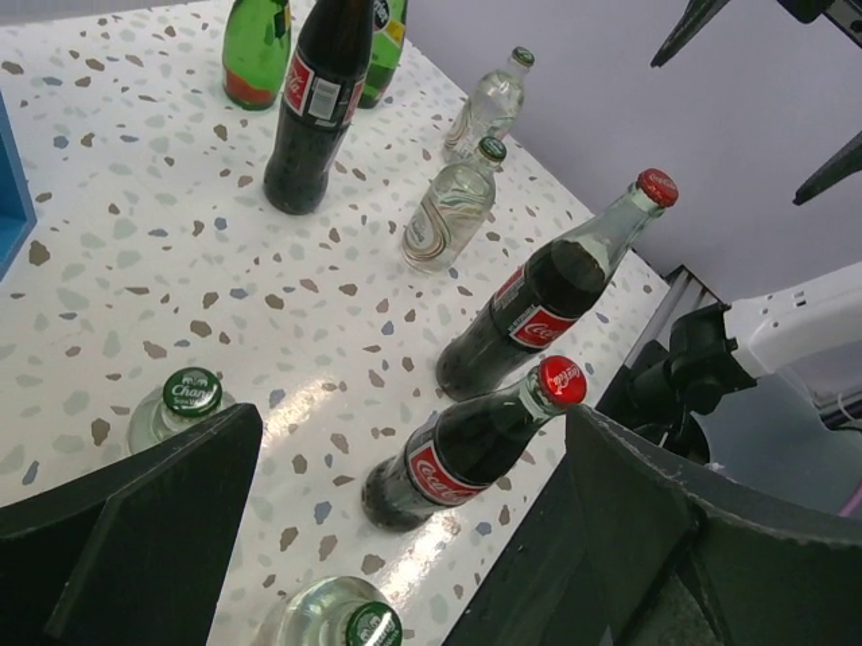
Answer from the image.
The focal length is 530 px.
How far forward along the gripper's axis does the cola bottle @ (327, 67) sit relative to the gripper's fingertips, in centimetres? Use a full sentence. To be level with the cola bottle @ (327, 67), the gripper must still advance 35.2 centimetres.
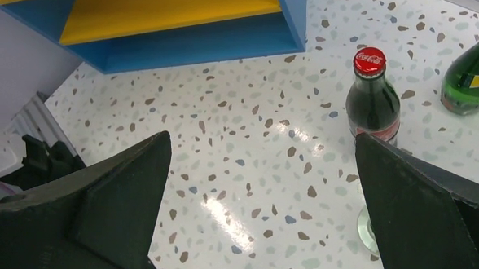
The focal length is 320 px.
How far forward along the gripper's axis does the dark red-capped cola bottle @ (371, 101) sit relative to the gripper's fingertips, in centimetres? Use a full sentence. To be level with the dark red-capped cola bottle @ (371, 101), the gripper must still advance 12.7 centimetres.
